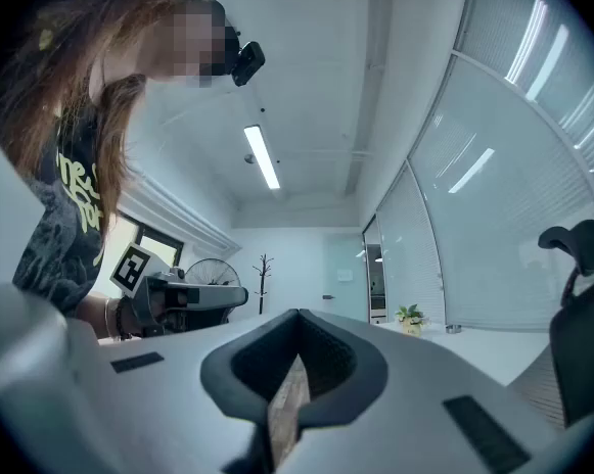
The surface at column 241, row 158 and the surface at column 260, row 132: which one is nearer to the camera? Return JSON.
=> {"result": "surface at column 260, row 132"}
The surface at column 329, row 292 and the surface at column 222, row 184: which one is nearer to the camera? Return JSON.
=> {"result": "surface at column 329, row 292"}
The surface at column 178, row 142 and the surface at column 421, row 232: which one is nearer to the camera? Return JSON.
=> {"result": "surface at column 421, row 232"}
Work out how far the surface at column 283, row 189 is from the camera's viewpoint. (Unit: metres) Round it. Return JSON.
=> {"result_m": 3.5}
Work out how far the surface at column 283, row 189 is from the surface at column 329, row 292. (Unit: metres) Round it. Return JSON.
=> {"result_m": 2.4}
